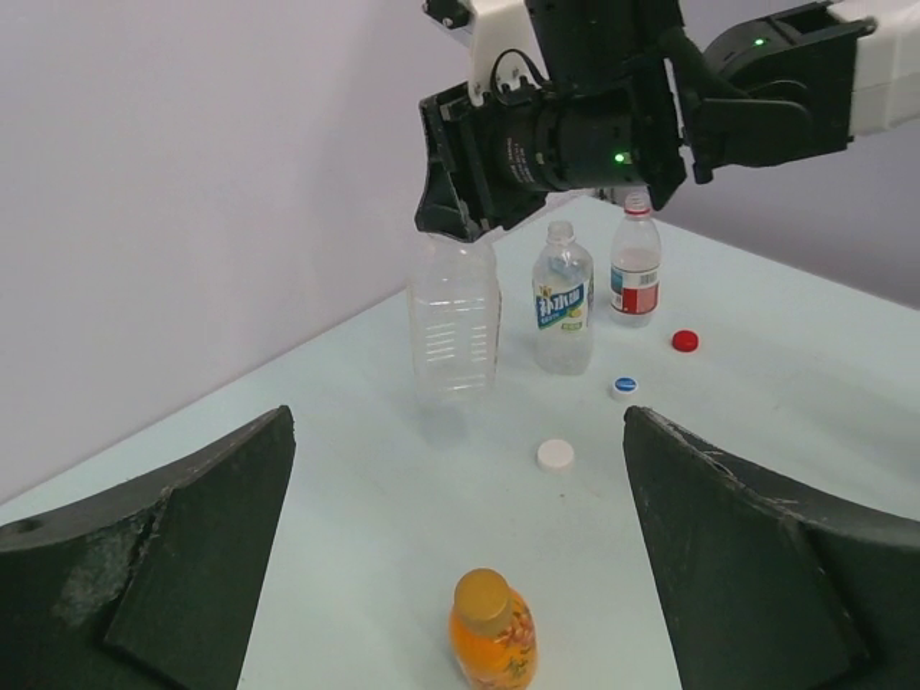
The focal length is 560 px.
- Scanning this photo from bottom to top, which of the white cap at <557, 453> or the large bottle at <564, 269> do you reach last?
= the large bottle
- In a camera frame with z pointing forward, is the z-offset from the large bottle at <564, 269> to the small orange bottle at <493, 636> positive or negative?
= negative
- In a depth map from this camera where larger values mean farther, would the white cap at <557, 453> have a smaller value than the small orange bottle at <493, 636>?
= no
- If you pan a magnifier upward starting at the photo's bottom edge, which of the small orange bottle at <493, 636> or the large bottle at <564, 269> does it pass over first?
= the small orange bottle
